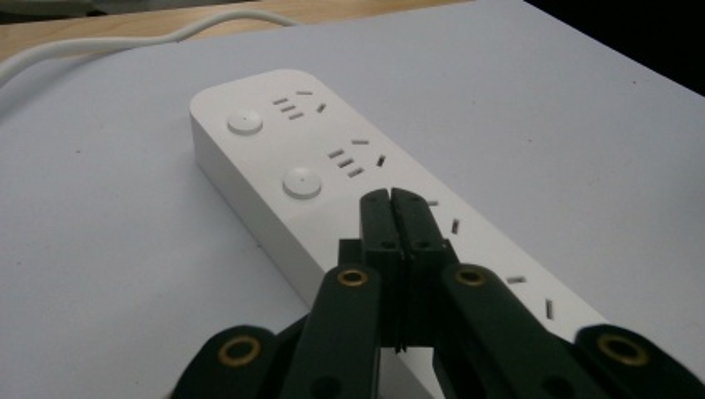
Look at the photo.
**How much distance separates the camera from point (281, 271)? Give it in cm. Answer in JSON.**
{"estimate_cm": 14.5}

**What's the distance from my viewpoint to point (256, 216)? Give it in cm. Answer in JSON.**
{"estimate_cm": 14.2}

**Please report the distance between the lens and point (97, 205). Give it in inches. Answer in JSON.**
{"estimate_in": 6.0}

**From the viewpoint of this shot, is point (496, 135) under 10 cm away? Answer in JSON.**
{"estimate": false}

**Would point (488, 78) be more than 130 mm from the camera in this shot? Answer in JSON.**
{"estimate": true}

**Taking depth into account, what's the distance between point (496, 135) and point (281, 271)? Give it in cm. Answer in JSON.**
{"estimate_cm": 16.8}

